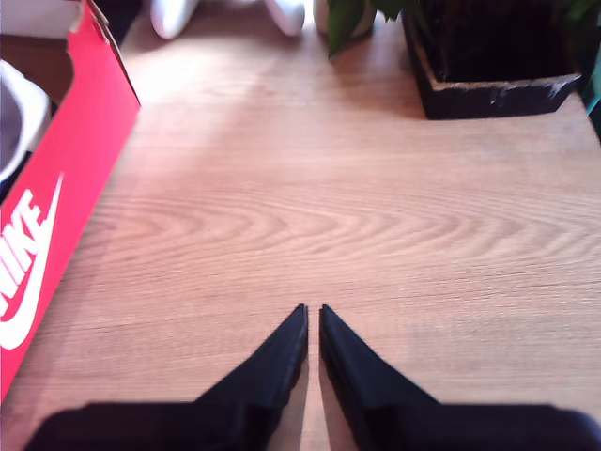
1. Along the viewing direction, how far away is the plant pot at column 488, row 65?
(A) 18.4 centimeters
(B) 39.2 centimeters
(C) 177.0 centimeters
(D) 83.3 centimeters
(B)
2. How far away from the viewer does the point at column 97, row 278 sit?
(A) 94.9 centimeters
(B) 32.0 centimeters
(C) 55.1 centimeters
(B)
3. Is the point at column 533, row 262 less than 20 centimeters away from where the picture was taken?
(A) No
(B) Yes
(A)
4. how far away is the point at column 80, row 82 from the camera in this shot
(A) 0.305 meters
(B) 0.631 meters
(A)
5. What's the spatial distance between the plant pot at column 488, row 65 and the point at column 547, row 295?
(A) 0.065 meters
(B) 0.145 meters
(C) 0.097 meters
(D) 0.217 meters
(D)
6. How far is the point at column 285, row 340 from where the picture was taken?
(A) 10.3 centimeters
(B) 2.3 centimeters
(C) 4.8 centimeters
(A)
